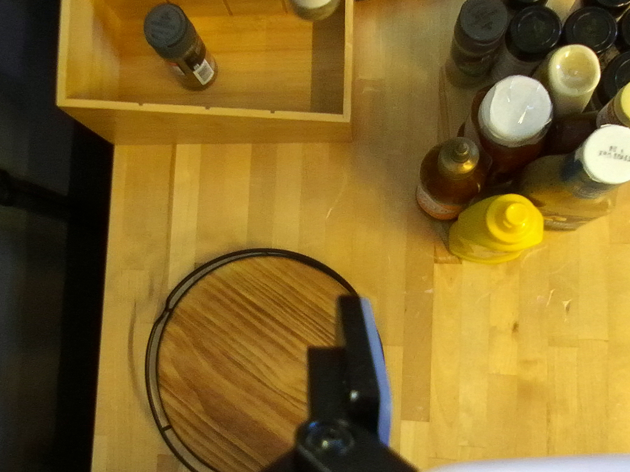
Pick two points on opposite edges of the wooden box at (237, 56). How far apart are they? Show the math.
Real size ≈ 29.3 cm
Edges: (59, 47), (351, 62)
Size in the image = √((351 − 59)² + (62 − 47)²) = 292 px
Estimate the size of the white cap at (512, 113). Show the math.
Real size ≈ 5.8 cm
Edges: (490, 137), (541, 84)
Size in the image = √((541 − 490)² + (137 − 84)²) = 74 px
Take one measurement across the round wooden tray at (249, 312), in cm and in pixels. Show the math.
Real size ≈ 24.1 cm
Edges: (188, 467), (281, 250)
Size in the image = √((281 − 188)² + (467 − 250)²) = 236 px
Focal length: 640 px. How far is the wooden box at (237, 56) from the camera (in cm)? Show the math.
Distance = focal length × real size ÷ size in the image = 640 × 29.3 ÷ 292 = 64.2 cm
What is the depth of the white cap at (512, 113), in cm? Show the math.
Distance = focal length × real size ÷ size in the image = 640 × 5.8 ÷ 74 = 50.2 cm
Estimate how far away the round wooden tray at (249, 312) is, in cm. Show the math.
Distance = focal length × real size ÷ size in the image = 640 × 24.1 ÷ 236 = 65.4 cm
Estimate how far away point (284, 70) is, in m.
0.687
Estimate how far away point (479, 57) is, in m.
0.582
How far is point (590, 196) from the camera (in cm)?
47.3
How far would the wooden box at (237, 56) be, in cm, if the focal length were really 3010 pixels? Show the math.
Distance = focal length × real size ÷ size in the image = 3010 × 29.3 ÷ 292 = 302.0 cm
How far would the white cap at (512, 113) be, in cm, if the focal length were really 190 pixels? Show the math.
Distance = focal length × real size ÷ size in the image = 190 × 5.8 ÷ 74 = 14.9 cm
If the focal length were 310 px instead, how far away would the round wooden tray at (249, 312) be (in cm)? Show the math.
Distance = focal length × real size ÷ size in the image = 310 × 24.1 ÷ 236 = 31.7 cm
